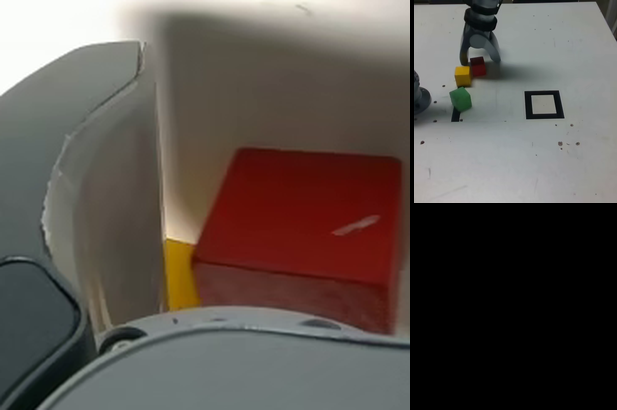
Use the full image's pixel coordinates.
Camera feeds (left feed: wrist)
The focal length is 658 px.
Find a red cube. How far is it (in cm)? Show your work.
Pixel: (299, 225)
Opposite edges: (202, 232), (398, 246)
Size in the image = sqrt((398 - 202)**2 + (246 - 232)**2) = 196 px
True size ~ 4.1 cm
Distance from the camera = focal length * true size / size in the image = 658 * 4.1 / 196 = 13.8 cm
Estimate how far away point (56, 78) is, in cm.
10.4
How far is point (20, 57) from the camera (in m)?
0.18
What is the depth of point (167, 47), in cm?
16.0
